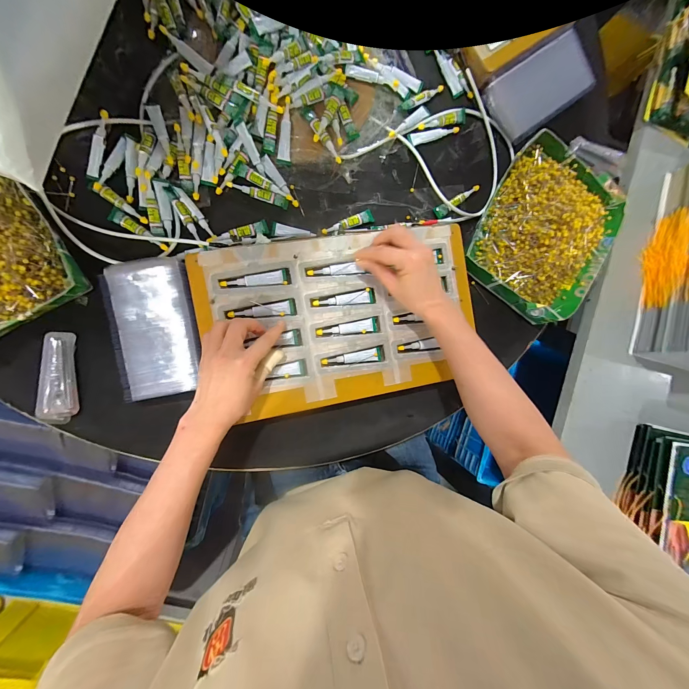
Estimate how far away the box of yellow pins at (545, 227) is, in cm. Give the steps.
Endpoints: (587, 163), (503, 302)
Physical span ≈ 25.3 cm
Span in pixels = √((587 - 503)² + (302 - 163)²) = 162 px
Focal length ≈ 290 px
Depth = focal length × physical span / span in pixels = 290 × 25.3 / 162 = 45.3 cm
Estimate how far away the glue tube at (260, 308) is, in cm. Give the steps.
Endpoints: (224, 315), (295, 306)
Physical span ≈ 9.3 cm
Span in pixels = √((295 - 224)² + (315 - 306)²) = 72 px
Depth = focal length × physical span / span in pixels = 290 × 9.3 / 72 = 37.5 cm
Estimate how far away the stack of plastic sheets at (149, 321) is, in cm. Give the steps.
Endpoints: (139, 260), (167, 396)
Physical span ≈ 17.4 cm
Span in pixels = √((167 - 139)² + (396 - 260)²) = 139 px
Depth = focal length × physical span / span in pixels = 290 × 17.4 / 139 = 36.3 cm
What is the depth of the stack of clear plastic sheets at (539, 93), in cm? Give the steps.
Endpoints: (493, 119), (585, 53)
Physical span ≈ 18.3 cm
Span in pixels = √((585 - 493)² + (119 - 53)²) = 113 px
Depth = focal length × physical span / span in pixels = 290 × 18.3 / 113 = 47.0 cm
